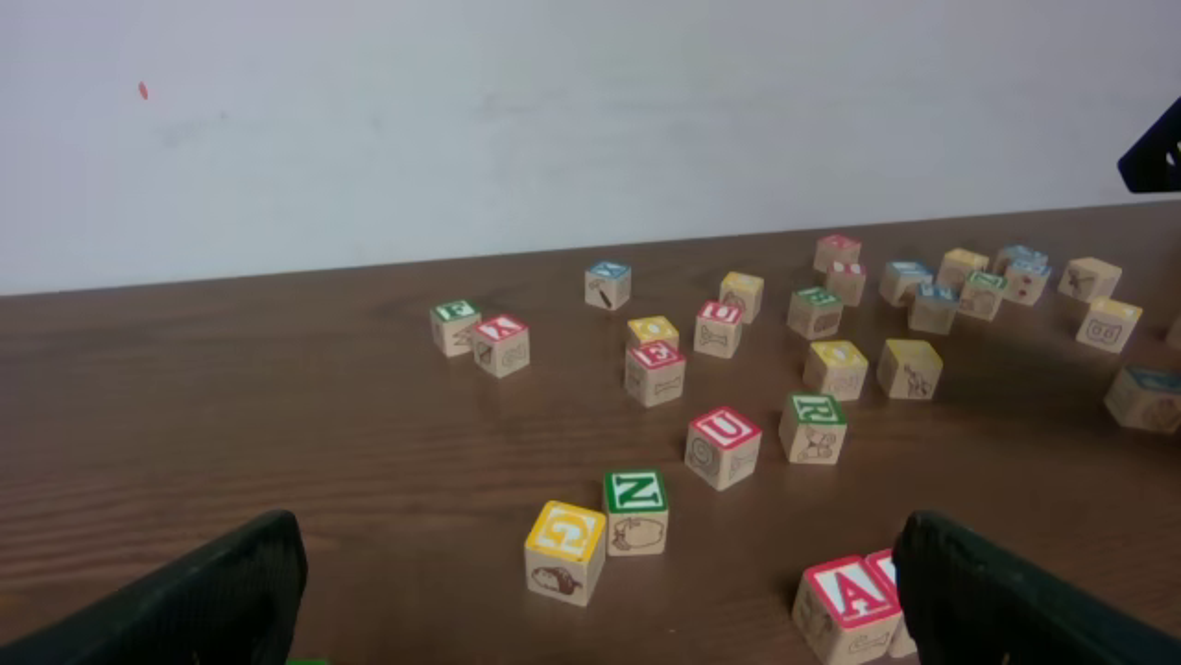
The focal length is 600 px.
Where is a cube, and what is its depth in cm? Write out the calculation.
Location: (563, 544)
Edges: (551, 597), (577, 507)
Span in pixels = √((577 − 551)² + (597 − 507)²) = 94 px
True span ≈ 4.2 cm
Depth = focal length × true span ÷ span in pixels = 600 × 4.2 ÷ 94 = 26.8 cm
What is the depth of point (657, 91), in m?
0.58
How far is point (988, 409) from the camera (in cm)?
40.4
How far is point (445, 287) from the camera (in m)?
0.56
